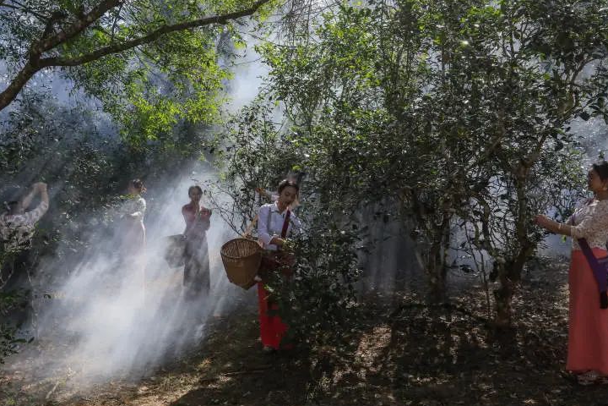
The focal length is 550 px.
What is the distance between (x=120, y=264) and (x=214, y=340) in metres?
4.66

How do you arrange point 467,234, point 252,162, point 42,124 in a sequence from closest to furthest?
1. point 467,234
2. point 252,162
3. point 42,124

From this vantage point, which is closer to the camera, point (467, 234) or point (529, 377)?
point (529, 377)

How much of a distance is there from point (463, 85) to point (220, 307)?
4.73m

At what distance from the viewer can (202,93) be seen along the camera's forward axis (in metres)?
8.25

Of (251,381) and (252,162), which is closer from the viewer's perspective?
(251,381)

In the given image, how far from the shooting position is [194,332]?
6.52 meters

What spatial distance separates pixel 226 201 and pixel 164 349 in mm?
6349

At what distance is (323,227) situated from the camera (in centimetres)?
456

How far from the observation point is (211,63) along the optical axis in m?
7.82

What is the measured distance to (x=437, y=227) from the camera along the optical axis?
5774 mm

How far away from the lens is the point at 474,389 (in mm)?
4271

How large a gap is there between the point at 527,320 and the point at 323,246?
2601 mm

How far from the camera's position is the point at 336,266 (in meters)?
4.51

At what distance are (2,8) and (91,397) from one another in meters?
6.85

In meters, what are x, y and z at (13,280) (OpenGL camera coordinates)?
(-4.26, -1.13, -7.91)

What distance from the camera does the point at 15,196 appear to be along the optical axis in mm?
8903

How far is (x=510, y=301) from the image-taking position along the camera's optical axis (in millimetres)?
5223

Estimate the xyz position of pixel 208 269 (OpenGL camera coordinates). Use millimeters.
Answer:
(-1436, -987, -8185)

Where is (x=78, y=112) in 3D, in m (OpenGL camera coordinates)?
(-5.31, 2.12, -12.73)

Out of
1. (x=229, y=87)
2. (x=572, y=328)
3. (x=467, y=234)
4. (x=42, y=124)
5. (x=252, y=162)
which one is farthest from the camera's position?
(x=229, y=87)

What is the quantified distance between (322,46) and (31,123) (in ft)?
17.3

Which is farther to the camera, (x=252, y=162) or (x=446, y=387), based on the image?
(x=252, y=162)
